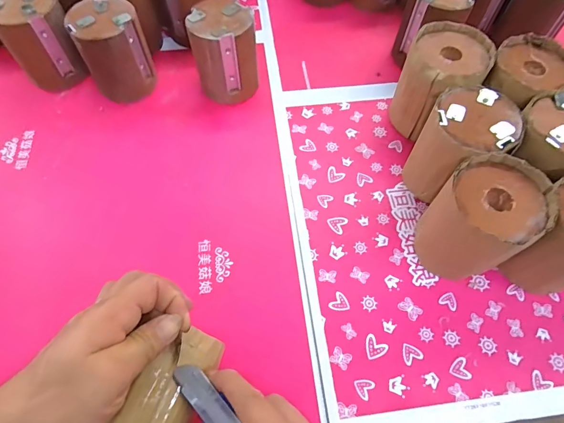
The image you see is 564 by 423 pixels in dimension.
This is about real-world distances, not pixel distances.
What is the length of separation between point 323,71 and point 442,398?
1.403 ft

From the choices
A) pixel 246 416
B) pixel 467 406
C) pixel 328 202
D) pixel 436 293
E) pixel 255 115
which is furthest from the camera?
pixel 255 115

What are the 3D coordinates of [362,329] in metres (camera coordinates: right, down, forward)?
(0.079, 0.116, 0.367)

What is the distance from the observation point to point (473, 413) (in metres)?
0.331

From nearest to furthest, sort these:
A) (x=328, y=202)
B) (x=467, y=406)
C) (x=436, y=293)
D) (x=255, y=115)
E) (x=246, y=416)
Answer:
(x=246, y=416)
(x=467, y=406)
(x=436, y=293)
(x=328, y=202)
(x=255, y=115)

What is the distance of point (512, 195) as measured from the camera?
1.057 ft

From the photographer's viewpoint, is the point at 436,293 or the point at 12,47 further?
the point at 12,47

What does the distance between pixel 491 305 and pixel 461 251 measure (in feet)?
0.270

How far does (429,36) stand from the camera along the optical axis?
1.370ft

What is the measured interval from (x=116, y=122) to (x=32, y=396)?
0.365 metres

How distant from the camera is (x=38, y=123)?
48.2 centimetres

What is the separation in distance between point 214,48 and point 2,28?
250 mm

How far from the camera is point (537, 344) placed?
36.0 cm

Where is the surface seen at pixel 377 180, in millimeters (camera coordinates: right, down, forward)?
(115, -38, 449)

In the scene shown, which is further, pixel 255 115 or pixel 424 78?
pixel 255 115

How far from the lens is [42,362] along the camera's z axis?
0.215 m

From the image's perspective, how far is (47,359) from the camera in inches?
8.47

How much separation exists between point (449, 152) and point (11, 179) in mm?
486

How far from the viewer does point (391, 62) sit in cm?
53.6

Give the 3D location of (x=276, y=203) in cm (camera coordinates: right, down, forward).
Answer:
(-0.6, -0.9, 43.3)

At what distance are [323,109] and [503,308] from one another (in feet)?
1.024

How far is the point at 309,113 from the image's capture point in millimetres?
495

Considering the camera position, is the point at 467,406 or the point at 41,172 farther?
the point at 41,172
